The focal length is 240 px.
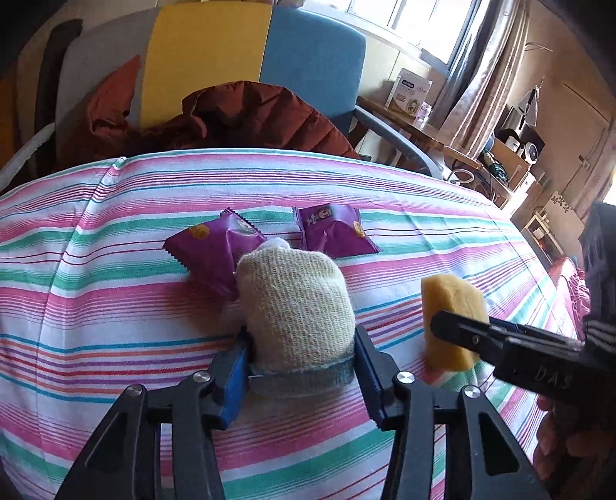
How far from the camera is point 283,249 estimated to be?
0.365 feet

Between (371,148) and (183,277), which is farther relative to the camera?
(371,148)

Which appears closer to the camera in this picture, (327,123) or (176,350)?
(176,350)

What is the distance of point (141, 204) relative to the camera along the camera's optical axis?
0.164 metres

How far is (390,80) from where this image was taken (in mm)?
913

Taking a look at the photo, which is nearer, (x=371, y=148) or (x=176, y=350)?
(x=176, y=350)

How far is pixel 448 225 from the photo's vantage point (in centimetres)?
29.3

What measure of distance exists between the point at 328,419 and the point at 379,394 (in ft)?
0.176

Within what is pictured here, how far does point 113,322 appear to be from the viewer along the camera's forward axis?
0.103m

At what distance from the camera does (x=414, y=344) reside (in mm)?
153

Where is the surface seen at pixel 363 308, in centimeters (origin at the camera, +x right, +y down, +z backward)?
(4.3, 2.8, -16.1)

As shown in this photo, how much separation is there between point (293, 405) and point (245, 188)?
18.7 centimetres

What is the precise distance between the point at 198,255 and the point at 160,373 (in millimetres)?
67

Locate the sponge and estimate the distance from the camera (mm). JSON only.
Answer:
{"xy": [450, 304], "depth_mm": 134}

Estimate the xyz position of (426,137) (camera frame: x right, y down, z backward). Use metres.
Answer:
(0.449, -0.476, -0.678)

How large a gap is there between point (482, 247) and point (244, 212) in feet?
1.130

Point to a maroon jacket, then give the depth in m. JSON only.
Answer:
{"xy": [238, 111], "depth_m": 0.354}

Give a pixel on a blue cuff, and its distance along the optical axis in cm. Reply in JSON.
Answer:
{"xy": [303, 378], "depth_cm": 9.4}

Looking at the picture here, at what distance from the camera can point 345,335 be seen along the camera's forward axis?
0.341 ft

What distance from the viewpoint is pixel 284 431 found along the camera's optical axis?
0.319ft

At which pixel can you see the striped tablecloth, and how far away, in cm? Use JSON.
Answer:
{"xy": [115, 308], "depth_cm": 10.8}
